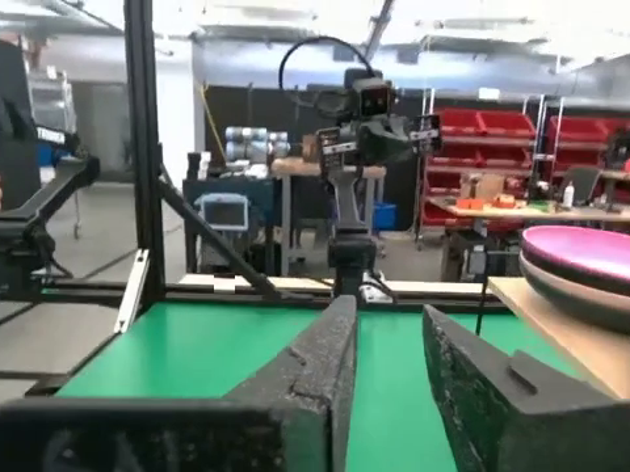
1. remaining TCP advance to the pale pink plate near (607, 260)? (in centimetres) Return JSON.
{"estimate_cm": 25.2}
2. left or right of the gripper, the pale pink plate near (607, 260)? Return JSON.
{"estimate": "right"}
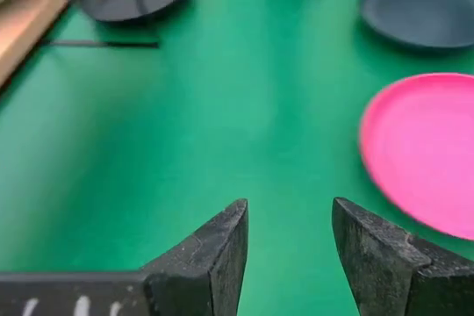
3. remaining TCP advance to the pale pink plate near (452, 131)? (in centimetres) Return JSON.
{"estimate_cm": 21.7}
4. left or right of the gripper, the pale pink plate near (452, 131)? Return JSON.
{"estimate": "right"}
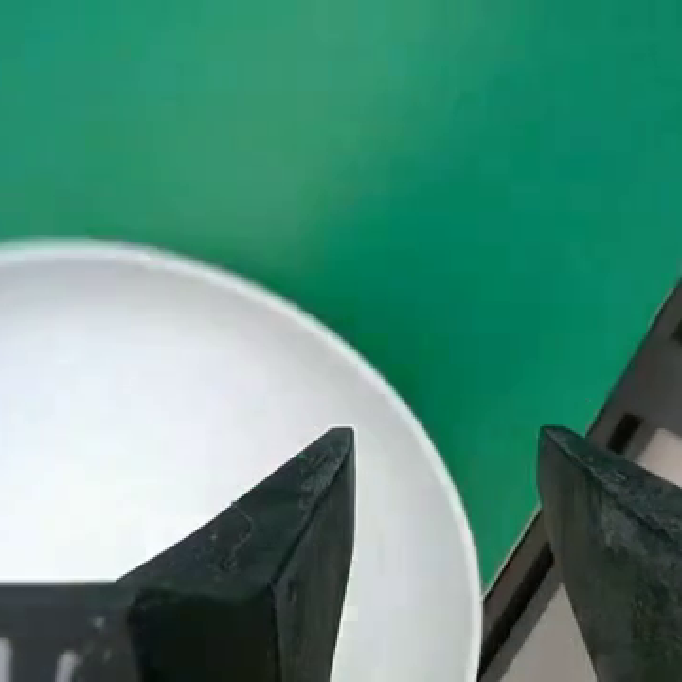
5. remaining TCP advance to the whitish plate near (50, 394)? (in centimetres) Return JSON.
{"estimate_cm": 7.0}
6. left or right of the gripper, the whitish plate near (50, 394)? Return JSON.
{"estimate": "left"}
